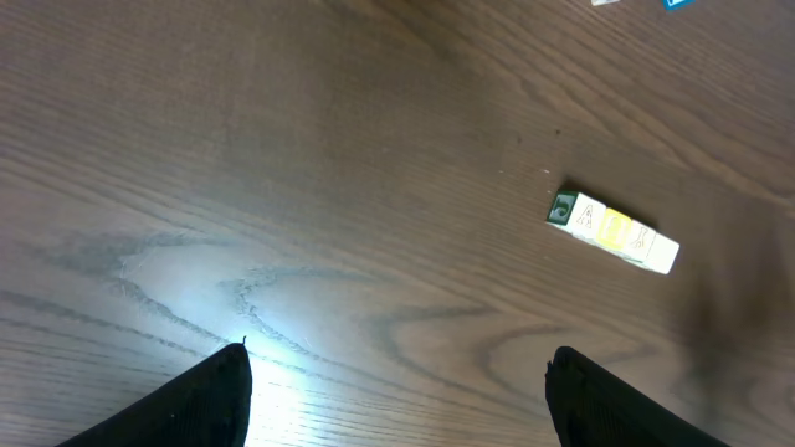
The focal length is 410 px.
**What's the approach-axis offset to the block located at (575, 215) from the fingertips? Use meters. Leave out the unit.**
0.227

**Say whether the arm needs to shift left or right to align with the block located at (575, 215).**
right

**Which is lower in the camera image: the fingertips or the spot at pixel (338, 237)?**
the fingertips

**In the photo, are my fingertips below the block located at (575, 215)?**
yes

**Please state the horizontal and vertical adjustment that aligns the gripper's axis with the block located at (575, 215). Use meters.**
0.142 right and 0.066 down

